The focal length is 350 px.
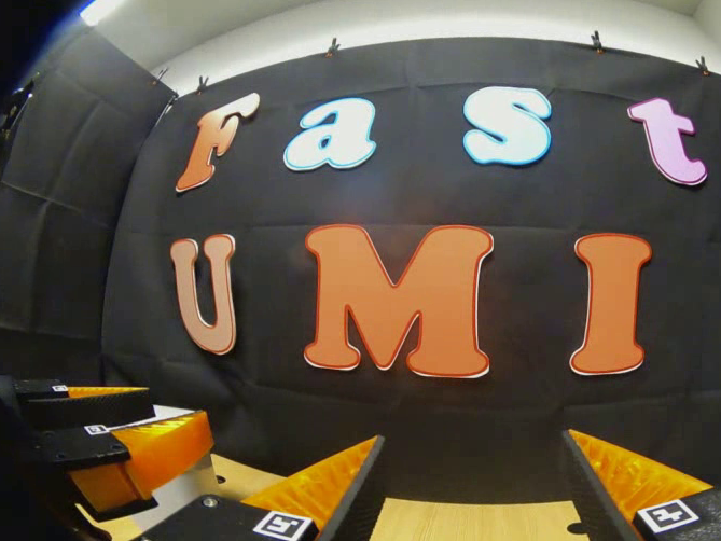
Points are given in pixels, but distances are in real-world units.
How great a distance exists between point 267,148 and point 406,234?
1.522ft

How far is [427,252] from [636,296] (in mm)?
400

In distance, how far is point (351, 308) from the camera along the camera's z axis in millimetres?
637

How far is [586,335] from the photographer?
491mm

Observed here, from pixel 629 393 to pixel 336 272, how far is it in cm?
62.3

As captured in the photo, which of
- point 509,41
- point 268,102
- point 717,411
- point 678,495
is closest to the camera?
point 678,495

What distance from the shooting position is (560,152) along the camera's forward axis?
0.547 metres

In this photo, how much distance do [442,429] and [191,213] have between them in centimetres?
85.7

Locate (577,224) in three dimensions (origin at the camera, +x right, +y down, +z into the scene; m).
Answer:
(0.380, -0.099, 0.519)

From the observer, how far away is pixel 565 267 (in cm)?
51.8

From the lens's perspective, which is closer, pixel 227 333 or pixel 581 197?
pixel 581 197

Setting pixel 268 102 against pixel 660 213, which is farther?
pixel 268 102

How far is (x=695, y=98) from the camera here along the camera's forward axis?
0.437 meters

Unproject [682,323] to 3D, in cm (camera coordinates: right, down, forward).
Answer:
(58.8, 11.2, 42.1)

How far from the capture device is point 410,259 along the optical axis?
61.4 centimetres

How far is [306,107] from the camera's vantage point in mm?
793

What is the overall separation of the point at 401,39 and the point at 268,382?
102.7 cm

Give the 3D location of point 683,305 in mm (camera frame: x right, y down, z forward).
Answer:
(591, 71, 425)

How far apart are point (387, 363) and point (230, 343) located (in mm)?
383

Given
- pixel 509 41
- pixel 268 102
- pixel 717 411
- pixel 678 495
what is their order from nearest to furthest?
1. pixel 678 495
2. pixel 717 411
3. pixel 509 41
4. pixel 268 102

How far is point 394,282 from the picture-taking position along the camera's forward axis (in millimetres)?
618

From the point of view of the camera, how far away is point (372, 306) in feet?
2.043

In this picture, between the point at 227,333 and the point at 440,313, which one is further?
the point at 227,333
